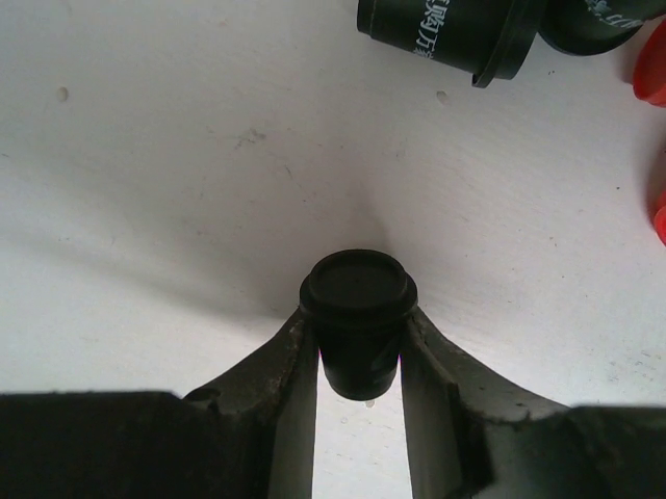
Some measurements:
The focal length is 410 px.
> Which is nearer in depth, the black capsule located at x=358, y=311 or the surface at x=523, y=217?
black capsule located at x=358, y=311
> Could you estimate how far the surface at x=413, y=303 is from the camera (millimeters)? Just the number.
124
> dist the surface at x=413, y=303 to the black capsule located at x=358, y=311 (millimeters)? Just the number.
18
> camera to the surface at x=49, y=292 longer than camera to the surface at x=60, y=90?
yes
